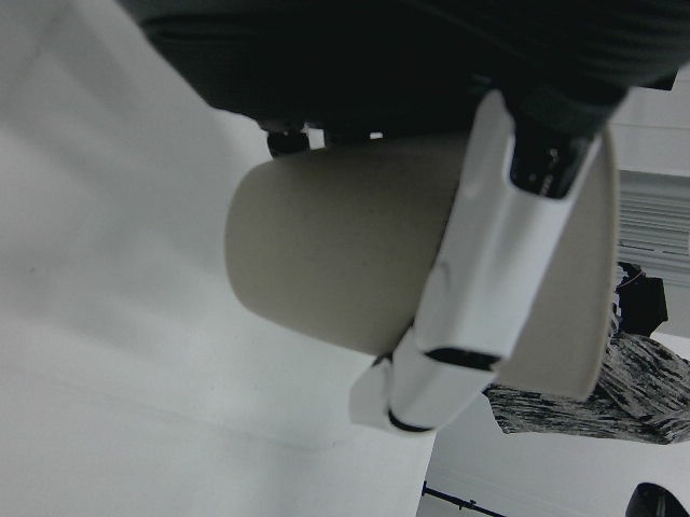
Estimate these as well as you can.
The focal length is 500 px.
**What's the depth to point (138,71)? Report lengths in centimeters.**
approx. 22.5 cm

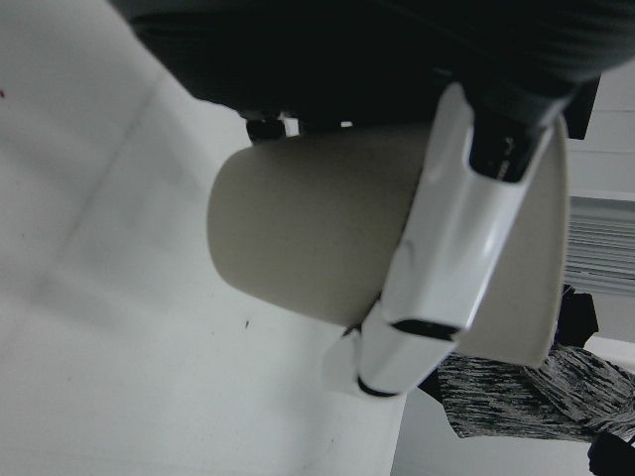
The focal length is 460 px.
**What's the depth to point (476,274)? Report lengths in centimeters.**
approx. 7.9 cm

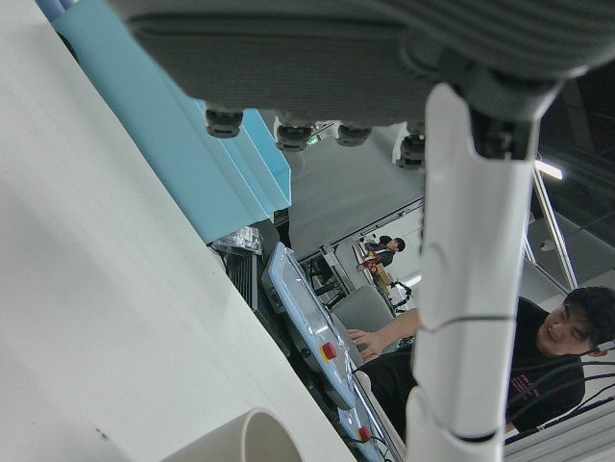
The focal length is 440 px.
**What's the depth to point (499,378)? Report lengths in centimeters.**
approx. 8.3 cm

